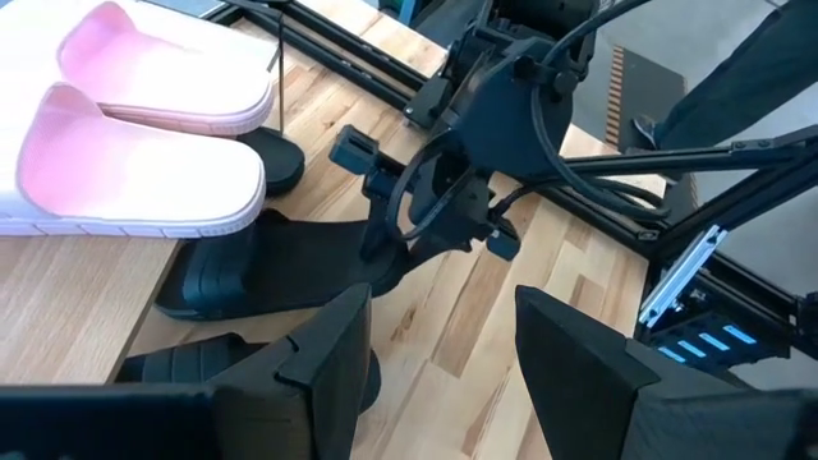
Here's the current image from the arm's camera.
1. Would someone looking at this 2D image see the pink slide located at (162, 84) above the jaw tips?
yes
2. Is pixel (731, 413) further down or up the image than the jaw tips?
down
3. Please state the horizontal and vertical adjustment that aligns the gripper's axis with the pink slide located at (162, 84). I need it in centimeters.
left: 21.0 centimeters and up: 5.5 centimeters
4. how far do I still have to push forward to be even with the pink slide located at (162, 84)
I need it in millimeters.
about 251 millimeters
